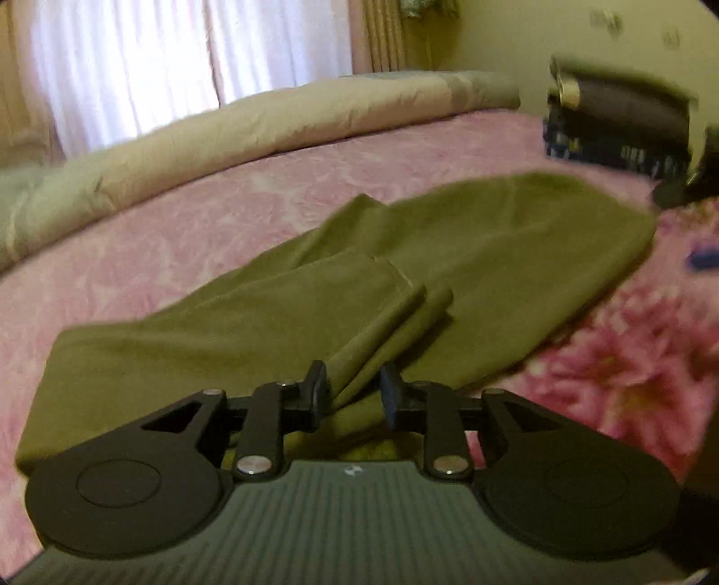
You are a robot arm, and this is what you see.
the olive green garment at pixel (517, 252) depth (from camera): 9.8 inches.
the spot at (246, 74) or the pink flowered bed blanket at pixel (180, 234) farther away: The spot at (246, 74).
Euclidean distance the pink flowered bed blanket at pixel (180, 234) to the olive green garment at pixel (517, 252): 15.7 inches.
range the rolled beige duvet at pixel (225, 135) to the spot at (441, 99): 21.4 inches.
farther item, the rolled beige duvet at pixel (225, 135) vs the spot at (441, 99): The spot at (441, 99).
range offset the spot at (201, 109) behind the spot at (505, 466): 51.3 inches.
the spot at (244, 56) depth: 52.0 inches.
